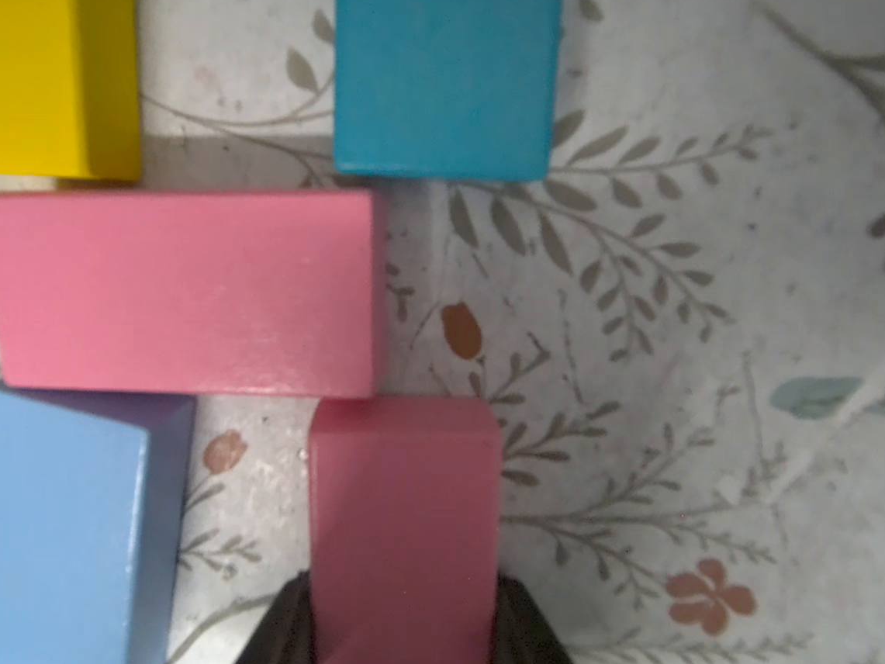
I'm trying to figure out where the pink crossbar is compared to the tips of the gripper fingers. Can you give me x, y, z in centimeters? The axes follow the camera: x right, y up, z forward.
-3.5, 5.3, -1.7
